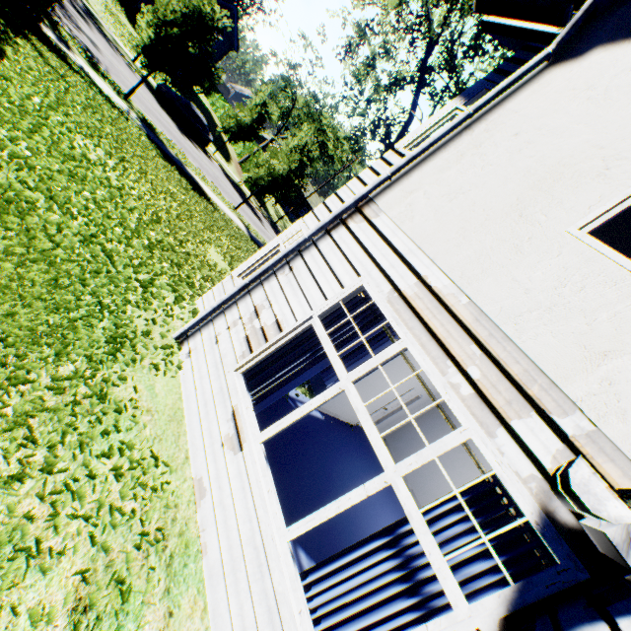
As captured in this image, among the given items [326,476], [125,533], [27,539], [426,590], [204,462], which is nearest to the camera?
[27,539]

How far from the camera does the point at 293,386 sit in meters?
3.81

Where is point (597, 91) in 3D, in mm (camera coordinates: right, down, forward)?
(2913, -2313, 3254)

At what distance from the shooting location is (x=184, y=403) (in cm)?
412

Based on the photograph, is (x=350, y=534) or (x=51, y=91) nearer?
(x=350, y=534)

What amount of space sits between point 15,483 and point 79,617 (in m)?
0.98

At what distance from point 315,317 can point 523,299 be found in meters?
2.04

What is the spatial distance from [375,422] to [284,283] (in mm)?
8304

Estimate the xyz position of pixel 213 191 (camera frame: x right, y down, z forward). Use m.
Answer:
(-6.40, -7.76, 19.80)

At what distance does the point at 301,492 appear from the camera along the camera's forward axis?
522 centimetres

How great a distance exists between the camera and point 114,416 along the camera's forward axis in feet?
10.2

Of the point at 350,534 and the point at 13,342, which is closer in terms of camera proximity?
the point at 13,342

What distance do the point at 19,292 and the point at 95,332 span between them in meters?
0.73

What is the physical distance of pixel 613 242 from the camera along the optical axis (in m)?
6.55

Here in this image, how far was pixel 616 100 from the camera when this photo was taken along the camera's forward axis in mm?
3113

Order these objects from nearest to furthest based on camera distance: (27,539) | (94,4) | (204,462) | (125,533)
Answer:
(27,539), (125,533), (204,462), (94,4)

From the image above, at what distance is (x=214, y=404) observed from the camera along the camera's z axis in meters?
3.87

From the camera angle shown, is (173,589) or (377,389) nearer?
(173,589)

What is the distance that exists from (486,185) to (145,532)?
4682 mm

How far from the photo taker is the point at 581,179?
115 inches

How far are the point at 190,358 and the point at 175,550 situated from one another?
2258 millimetres

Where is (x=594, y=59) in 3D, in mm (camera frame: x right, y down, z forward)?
(3042, -2794, 3445)

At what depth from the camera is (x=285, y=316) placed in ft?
13.0
